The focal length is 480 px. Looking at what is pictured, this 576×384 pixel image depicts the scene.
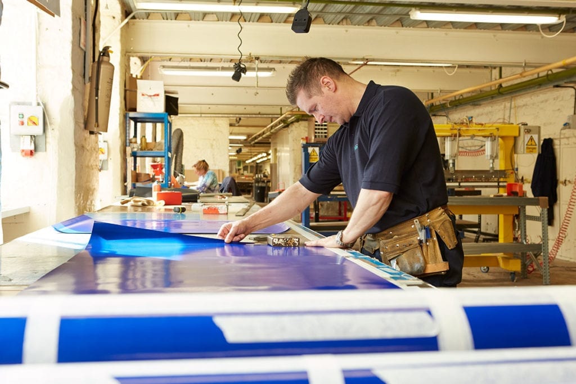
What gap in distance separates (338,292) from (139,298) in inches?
9.9

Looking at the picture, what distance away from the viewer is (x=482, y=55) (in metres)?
7.02

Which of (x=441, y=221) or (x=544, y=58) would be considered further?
(x=544, y=58)

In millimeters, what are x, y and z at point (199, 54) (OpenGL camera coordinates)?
(-1217, 1893, -6617)

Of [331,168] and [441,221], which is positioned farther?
[331,168]

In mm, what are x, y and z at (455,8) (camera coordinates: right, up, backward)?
(2220, 2432, -6391)

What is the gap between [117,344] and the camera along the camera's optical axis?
587mm

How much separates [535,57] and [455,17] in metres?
2.55

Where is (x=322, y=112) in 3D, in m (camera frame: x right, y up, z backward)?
(0.14, 0.34, -2.04)

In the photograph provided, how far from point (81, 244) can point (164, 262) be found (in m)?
0.53

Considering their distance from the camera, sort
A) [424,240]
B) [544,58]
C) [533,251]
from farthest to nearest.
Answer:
[544,58] → [533,251] → [424,240]

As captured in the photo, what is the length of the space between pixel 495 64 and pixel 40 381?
763 centimetres

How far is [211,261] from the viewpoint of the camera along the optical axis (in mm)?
1365

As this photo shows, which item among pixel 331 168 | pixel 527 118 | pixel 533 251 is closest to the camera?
pixel 331 168

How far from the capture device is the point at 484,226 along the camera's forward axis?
10836mm

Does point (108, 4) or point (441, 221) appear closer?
point (441, 221)

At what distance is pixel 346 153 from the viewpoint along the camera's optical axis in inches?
81.7

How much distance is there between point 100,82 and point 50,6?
1844 mm

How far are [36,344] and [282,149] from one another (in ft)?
53.5

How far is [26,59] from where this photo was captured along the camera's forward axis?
3.71 meters

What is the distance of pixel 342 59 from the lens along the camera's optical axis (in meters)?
6.89

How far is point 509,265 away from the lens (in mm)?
6129

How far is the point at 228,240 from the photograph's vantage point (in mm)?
1815
